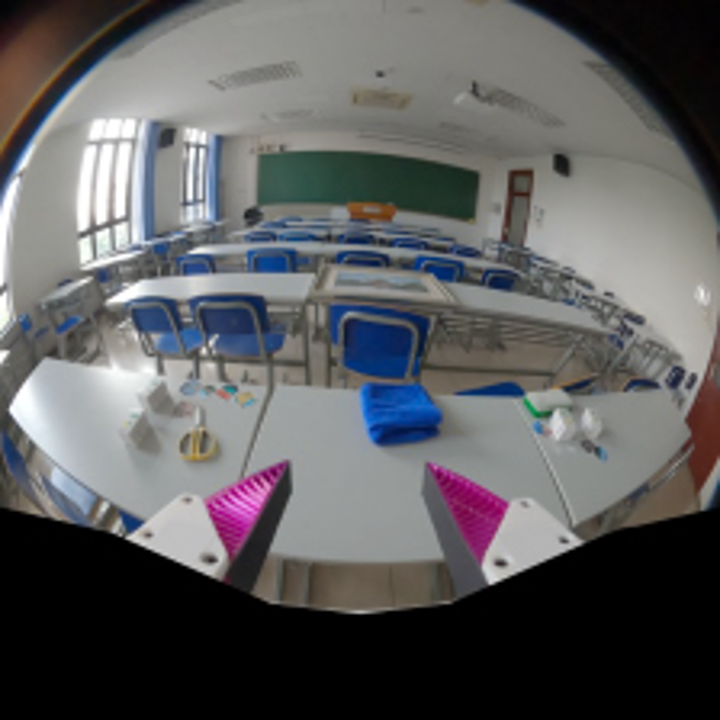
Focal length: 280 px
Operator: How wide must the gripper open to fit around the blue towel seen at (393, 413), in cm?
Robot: 14.6 centimetres.
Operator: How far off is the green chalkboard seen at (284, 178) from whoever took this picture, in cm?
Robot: 565.5 centimetres.
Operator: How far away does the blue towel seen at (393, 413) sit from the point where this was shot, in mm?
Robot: 542 millimetres.
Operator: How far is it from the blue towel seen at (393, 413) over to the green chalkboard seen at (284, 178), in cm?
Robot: 708.7 centimetres.
